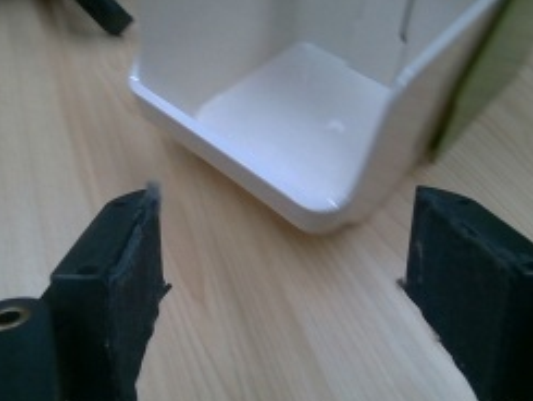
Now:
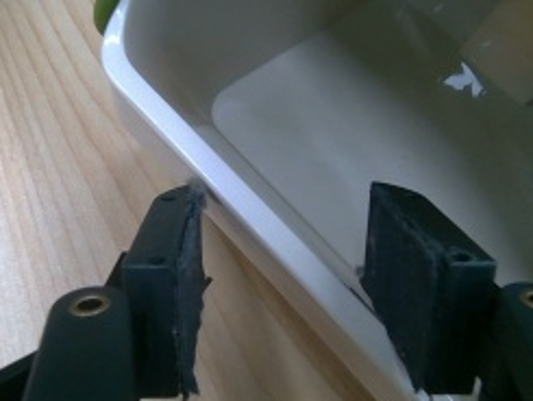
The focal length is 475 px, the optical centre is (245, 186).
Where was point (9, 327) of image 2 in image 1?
[218, 128]
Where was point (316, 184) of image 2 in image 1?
[356, 72]
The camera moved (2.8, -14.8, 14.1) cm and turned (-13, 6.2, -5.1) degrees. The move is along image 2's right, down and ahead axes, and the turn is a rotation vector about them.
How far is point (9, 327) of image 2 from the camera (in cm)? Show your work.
Same point in image 1: (218, 128)
Lens distortion: small
Without the rotation = (218, 128) rotated by (13, -6.2, 5.1) degrees = (173, 7)
Parallax in y = 7 − 327 = -320 px
Pixels from centre = 7 − 186 = -179 px
Depth = (focal length × move down − pixels from centre × move ahead) / parallax = (475 × (-14.8) − (-179) × 14.1) / (-320) = (-7030 − (-2523.9)) / (-320) = -4506.1 / (-320) = 14.1 cm
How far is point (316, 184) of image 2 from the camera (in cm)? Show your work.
Same point in image 1: (356, 72)
Lens distortion: small
Without the rotation = (356, 72) rotated by (13, -6.2, 5.1) degrees = (325, -38)
Parallax in y = -38 − 184 = -222 px
Pixels from centre = -38 − 186 = -224 px
Depth = (focal length × move down − pixels from centre × move ahead) / parallax = (475 × (-14.8) − (-224) × 14.1) / (-222) = (-7030 − (-3158.4)) / (-222) = -3871.6 / (-222) = 17.4 cm
